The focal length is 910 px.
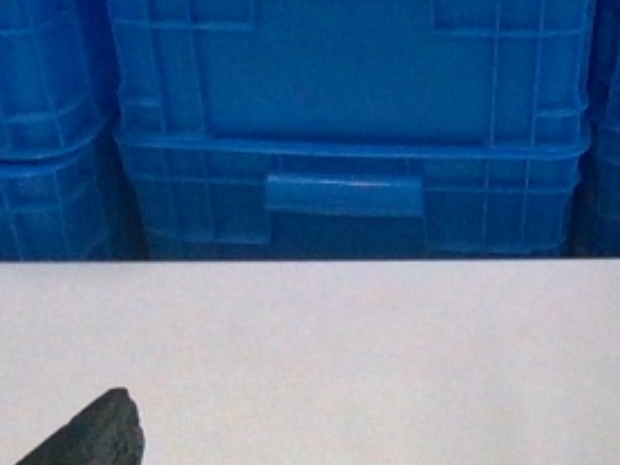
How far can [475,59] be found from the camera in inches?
21.51

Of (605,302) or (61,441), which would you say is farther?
(605,302)

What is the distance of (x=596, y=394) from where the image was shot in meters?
0.459

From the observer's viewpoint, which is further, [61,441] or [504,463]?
[504,463]

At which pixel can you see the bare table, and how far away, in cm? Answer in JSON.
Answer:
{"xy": [442, 399], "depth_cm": 46.7}

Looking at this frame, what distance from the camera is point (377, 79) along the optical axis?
56.4 centimetres

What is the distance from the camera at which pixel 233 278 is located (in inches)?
22.51

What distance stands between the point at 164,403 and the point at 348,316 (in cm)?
11.3

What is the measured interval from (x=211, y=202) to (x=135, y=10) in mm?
139

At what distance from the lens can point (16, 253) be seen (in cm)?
61.9

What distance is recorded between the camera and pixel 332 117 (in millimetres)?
584

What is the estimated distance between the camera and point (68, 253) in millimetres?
621

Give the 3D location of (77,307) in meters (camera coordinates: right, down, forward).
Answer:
(-0.135, 0.044, 0.560)

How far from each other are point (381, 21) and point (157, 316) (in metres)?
0.218

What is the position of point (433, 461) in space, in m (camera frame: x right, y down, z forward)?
(0.059, 0.109, 0.431)

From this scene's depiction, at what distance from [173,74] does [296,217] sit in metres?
0.124

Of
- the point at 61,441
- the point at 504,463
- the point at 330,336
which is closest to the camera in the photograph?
the point at 61,441

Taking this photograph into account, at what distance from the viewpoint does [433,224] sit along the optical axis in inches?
24.20
